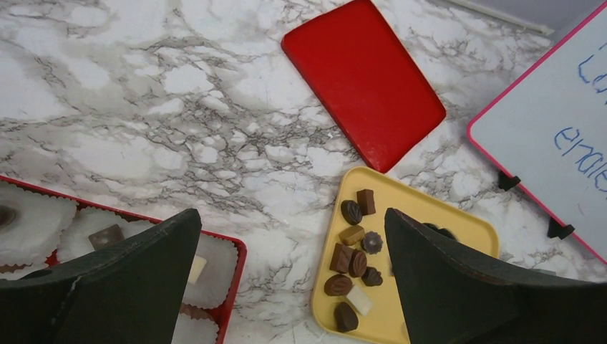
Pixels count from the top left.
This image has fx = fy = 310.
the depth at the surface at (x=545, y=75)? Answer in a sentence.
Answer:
From the viewpoint of this photo, the surface at (x=545, y=75) is 471 mm away.
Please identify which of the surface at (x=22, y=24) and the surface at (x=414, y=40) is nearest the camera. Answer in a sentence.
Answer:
Of the surface at (x=22, y=24) and the surface at (x=414, y=40), the lower depth value goes to the surface at (x=22, y=24).
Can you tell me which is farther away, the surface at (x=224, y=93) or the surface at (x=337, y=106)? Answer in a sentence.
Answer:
Of the surface at (x=224, y=93) and the surface at (x=337, y=106), the more distant from the viewpoint is the surface at (x=337, y=106).
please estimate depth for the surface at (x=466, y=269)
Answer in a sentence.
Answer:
From where the picture was taken, the surface at (x=466, y=269) is about 77 mm away.
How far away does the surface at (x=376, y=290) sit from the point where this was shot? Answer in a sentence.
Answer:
Seen from the camera, the surface at (x=376, y=290) lies at a depth of 418 mm.
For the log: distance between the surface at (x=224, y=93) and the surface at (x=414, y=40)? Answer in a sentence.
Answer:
From the surface at (x=224, y=93) to the surface at (x=414, y=40) it is 372 mm.
